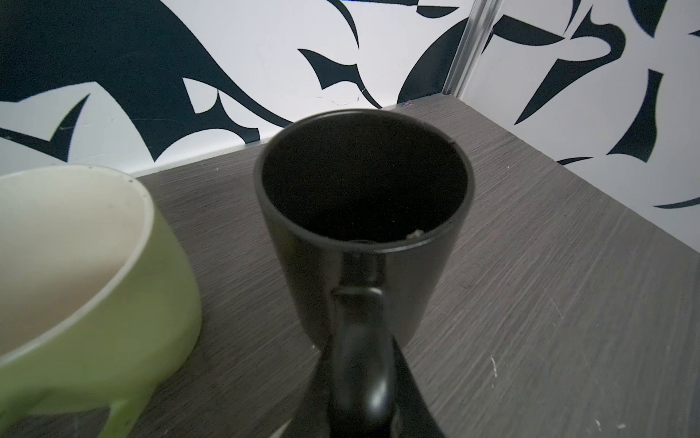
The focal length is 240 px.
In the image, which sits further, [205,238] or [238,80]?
[238,80]

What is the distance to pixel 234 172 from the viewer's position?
268 mm

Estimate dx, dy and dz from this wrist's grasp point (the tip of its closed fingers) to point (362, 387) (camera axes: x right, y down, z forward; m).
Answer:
(0.002, -0.012, -0.038)

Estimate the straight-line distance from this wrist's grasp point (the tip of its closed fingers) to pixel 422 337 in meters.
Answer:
0.11

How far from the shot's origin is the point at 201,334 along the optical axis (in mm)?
168

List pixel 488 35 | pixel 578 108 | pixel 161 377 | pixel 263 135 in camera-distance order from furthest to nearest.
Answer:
pixel 488 35 → pixel 578 108 → pixel 263 135 → pixel 161 377

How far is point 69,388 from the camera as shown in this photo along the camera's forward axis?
86mm

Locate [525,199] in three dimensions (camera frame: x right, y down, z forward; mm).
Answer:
(213, -12, 315)

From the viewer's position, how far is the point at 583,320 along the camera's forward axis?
8.64 inches

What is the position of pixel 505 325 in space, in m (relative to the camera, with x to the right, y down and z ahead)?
(0.122, 0.091, 0.205)

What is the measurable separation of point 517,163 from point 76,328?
0.45 meters

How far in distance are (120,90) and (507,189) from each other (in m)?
0.43

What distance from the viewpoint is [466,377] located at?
0.18 meters

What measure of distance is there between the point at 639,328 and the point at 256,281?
1.121ft

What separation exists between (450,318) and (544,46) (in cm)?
45.1

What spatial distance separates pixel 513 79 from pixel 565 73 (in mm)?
79

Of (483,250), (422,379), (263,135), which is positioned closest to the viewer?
(422,379)

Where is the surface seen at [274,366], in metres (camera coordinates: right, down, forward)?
(-0.057, 0.098, 0.163)

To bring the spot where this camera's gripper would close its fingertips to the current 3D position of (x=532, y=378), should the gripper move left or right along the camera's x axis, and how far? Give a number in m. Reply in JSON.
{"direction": "right", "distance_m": 0.130}

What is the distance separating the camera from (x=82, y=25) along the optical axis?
0.632 feet

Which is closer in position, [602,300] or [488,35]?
[602,300]

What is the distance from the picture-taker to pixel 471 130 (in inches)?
16.17

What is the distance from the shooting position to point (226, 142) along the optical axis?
0.32 metres

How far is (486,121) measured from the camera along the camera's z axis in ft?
1.43

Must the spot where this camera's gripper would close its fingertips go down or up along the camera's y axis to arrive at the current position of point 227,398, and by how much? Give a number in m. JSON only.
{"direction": "down", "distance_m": 0.057}

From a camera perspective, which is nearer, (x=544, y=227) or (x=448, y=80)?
(x=544, y=227)

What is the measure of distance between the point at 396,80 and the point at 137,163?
38.8cm
